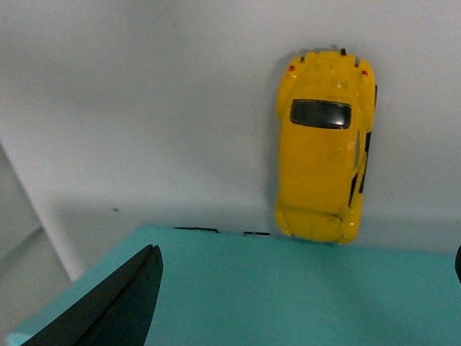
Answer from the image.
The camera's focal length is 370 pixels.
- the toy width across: 0.043 meters
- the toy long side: 0.096 meters
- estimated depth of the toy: 0.159 meters
